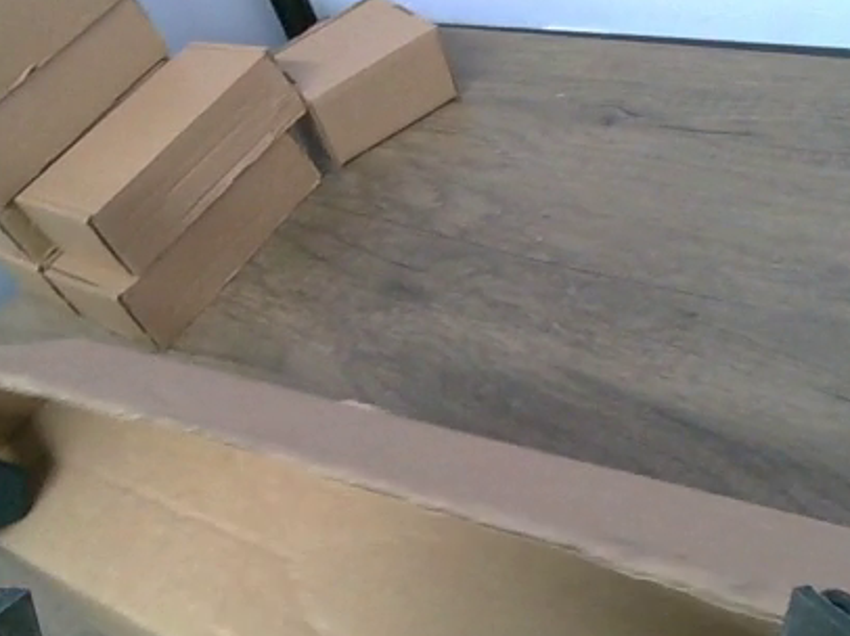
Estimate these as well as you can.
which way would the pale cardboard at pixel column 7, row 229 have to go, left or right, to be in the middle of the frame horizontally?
Right
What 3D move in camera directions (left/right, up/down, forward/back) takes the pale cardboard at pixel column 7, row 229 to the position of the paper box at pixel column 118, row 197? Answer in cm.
Right 9.4 cm; up 1.2 cm; back 5.0 cm
